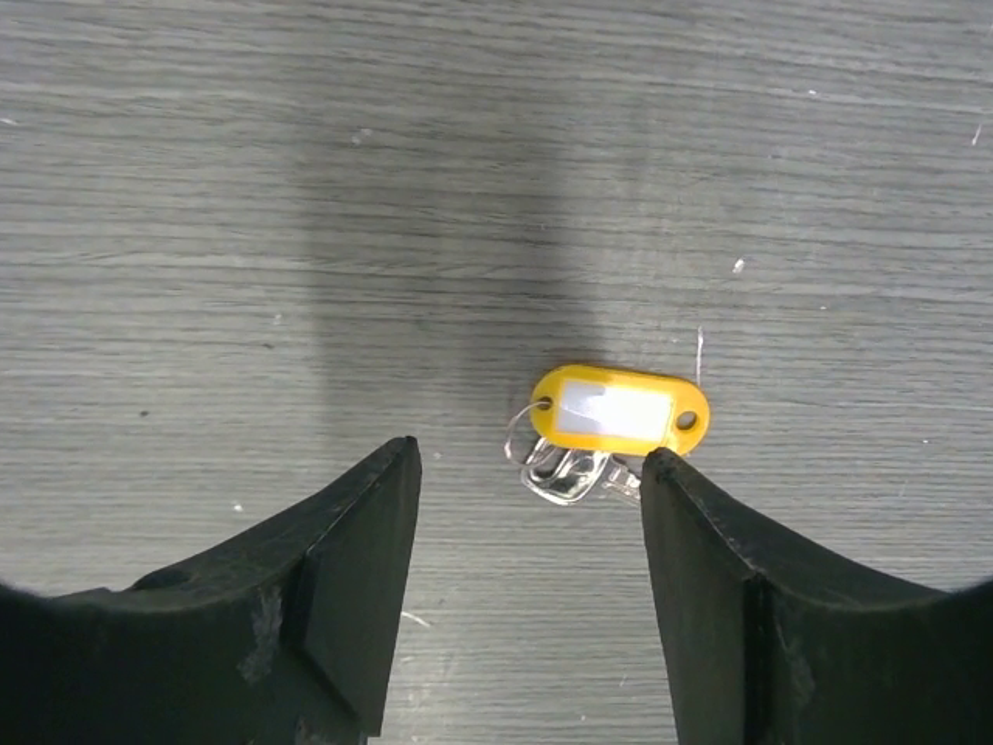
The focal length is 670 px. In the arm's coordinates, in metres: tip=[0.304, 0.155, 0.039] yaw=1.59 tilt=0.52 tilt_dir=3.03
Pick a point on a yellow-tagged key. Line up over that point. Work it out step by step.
Yellow-tagged key: pixel (624, 412)
Spot straight below the gripper: (520, 410)
Gap right in the picture ≈ 0.027 m
Gap up in the picture ≈ 0.000 m
Picture right, in the arm's axes = (cos(yaw), sin(yaw)) = (cos(1.59), sin(1.59)) = (-0.019, 1.000)
Picture up, in the arm's axes = (-sin(yaw), cos(yaw)) = (-1.000, -0.019)
Move = gap right * picture right + gap up * picture up = 0.027 * (-0.019, 1.000) + 0.000 * (-1.000, -0.019) = (-0.001, 0.027) m
Goal = tip + move = (0.304, 0.155) + (-0.001, 0.027) = (0.303, 0.182) m
Distance to move = sqrt((-0.001)^2 + 0.027^2) = 0.027 m
Lined up to begin with (within 0.02 m)? 0.027 >= 0.02, so no
